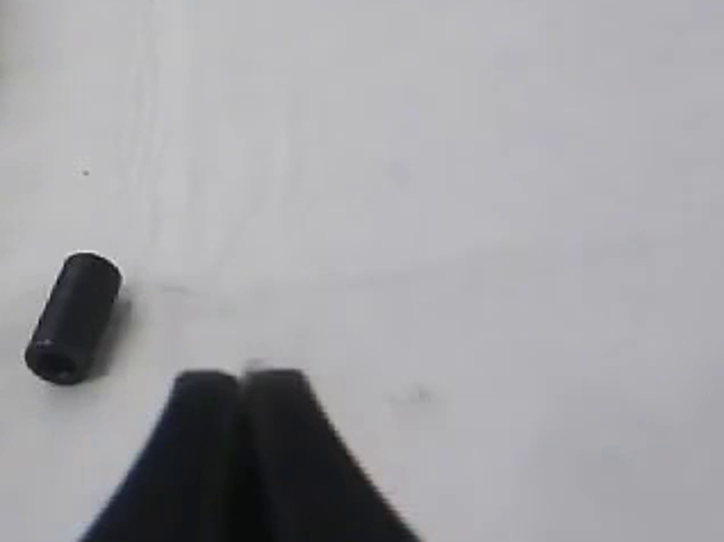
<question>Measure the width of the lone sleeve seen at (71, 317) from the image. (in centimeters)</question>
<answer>2.0 cm</answer>
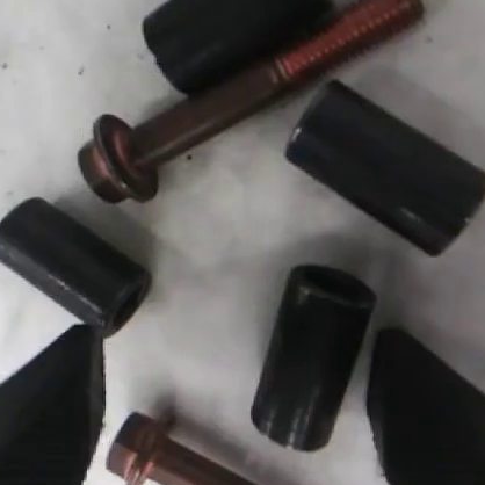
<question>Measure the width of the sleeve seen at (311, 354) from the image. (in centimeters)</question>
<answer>1.7 cm</answer>
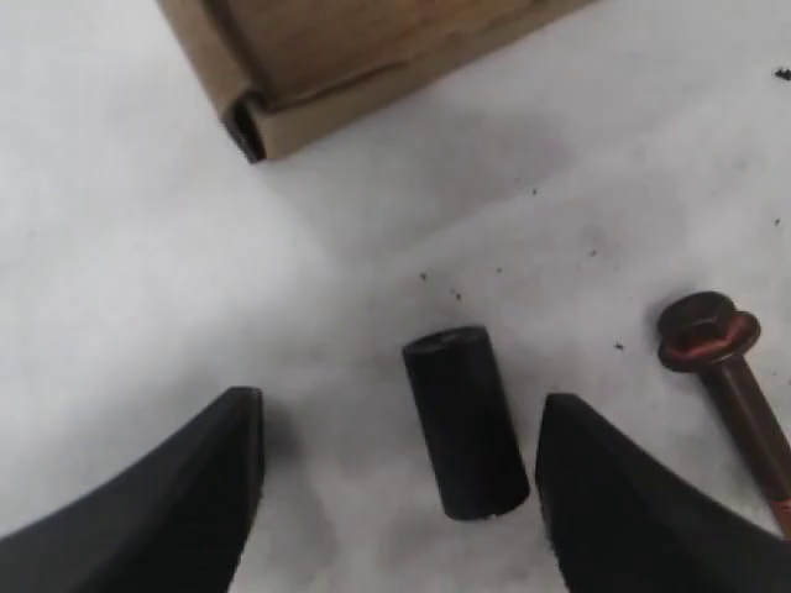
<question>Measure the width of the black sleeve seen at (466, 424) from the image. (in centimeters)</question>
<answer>1.8 cm</answer>
